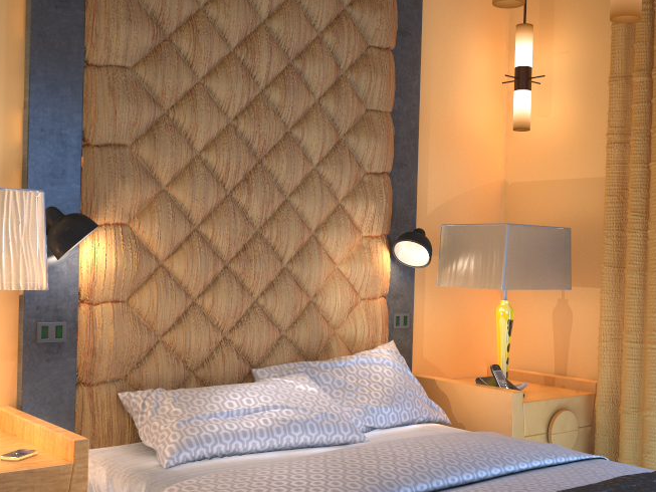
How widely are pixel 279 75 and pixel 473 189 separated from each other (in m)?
1.37

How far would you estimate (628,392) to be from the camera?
12.9 feet

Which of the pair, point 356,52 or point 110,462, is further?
point 356,52

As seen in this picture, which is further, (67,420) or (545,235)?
(545,235)

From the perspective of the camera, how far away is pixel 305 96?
153 inches

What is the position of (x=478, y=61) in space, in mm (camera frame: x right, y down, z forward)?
(798, -975, 4705)

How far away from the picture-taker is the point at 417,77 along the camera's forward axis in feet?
14.3

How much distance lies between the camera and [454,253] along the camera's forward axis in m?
4.16

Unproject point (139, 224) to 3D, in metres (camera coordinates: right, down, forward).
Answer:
(-0.72, -0.08, 3.43)

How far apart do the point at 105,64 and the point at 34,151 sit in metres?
0.42

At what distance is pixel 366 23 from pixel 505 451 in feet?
6.82

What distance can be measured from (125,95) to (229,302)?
91 cm

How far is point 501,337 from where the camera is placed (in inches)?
165

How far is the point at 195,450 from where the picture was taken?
3037 mm

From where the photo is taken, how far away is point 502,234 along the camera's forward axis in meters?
3.94

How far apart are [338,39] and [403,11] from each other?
48cm

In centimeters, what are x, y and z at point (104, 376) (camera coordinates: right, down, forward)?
(-83, 48, 334)

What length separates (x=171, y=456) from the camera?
9.79ft

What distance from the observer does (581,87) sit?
446cm

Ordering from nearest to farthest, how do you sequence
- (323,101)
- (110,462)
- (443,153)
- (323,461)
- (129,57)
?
(323,461)
(110,462)
(129,57)
(323,101)
(443,153)

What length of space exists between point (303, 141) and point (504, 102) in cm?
146

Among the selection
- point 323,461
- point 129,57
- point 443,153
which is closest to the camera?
point 323,461

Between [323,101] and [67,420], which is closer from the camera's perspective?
[67,420]
